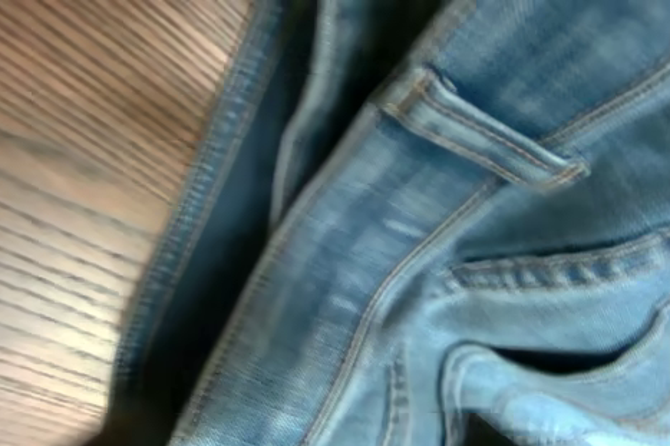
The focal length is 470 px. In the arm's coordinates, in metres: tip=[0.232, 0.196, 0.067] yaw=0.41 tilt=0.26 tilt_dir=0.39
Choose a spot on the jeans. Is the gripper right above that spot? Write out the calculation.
Jeans: pixel (465, 237)
Going straight down, the gripper lands at: (249, 264)
Gap right in the image ≈ 0.070 m
Gap up in the image ≈ 0.011 m
Image right, in the arm's axes = (cos(yaw), sin(yaw)) = (cos(0.41), sin(0.41)) = (0.917, 0.399)
Image up, in the arm's axes = (-sin(yaw), cos(yaw)) = (-0.399, 0.917)
Move = gap right × image right + gap up × image up = 0.070 × (0.917, 0.399) + 0.011 × (-0.399, 0.917) = (0.060, 0.038) m
New position = tip + move = (0.232, 0.196) + (0.060, 0.038) = (0.292, 0.234) m
Length of the move = √(0.060² + 0.038²) = 0.071 m
Lined up (within 0.02 m)? 0.071 ≥ 0.02, so no
